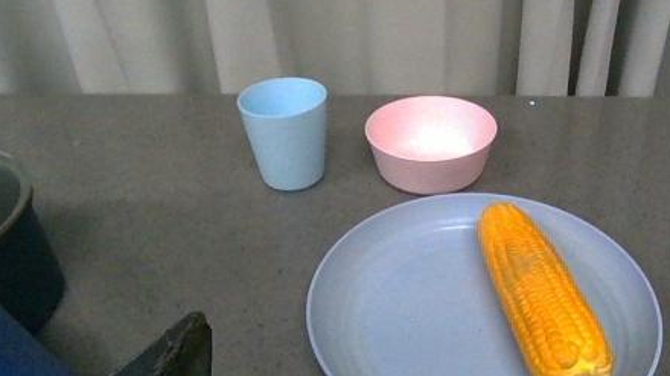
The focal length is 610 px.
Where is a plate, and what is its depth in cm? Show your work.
Location: (411, 338)
Edges: (306, 325), (661, 325)
Span in the image = 661 − 306 = 355 px
Real span ≈ 22.1 cm
Distance from the camera = focal length × real span ÷ span in the image = 610 × 22.1 ÷ 355 = 38.0 cm
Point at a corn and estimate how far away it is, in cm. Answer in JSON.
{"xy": [559, 335], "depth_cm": 33.9}
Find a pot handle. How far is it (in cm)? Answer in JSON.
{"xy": [11, 369], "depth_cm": 27.6}
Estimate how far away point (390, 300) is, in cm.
42.4
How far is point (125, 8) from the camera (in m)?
0.674
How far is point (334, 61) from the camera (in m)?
0.726
